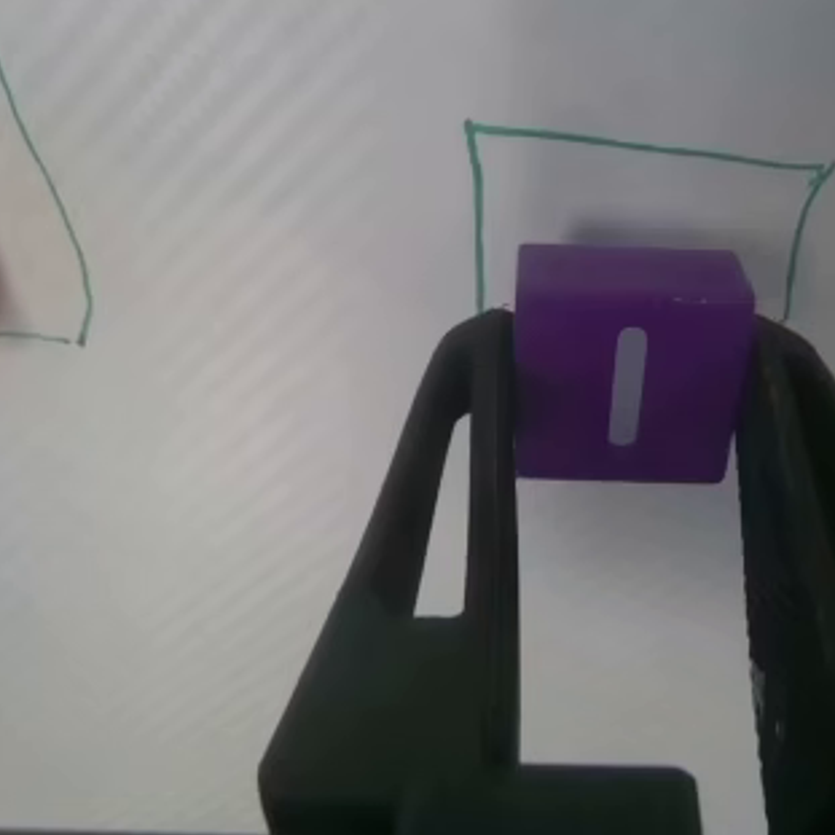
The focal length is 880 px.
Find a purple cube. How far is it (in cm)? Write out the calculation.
Location: (632, 315)
Opposite edges: (630, 478), (636, 247)
Size in the image = sqrt((636 - 630)^2 + (478 - 247)^2) = 231 px
True size ≈ 3.2 cm
Distance = focal length * true size / size in the image = 880 * 3.2 / 231 = 12.2 cm
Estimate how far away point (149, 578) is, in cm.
17.3
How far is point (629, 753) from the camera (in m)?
0.201
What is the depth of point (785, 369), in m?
0.108
